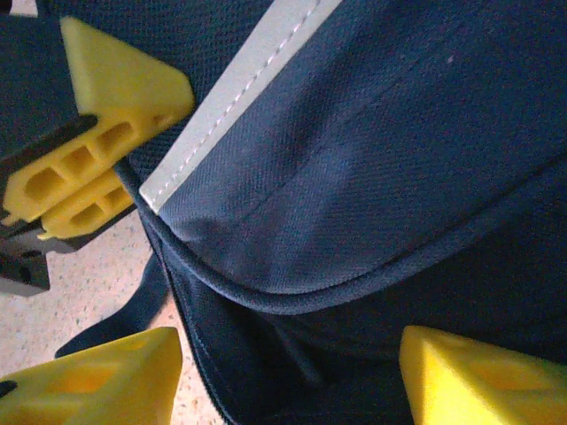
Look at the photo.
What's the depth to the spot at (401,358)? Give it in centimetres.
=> 9.3 centimetres
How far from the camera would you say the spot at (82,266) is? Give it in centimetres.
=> 24.0 centimetres
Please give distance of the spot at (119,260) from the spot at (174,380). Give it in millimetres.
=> 153 millimetres
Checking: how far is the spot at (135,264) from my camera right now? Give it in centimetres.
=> 21.3 centimetres
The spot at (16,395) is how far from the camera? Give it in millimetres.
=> 60 millimetres
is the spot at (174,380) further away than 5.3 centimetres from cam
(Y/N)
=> Y
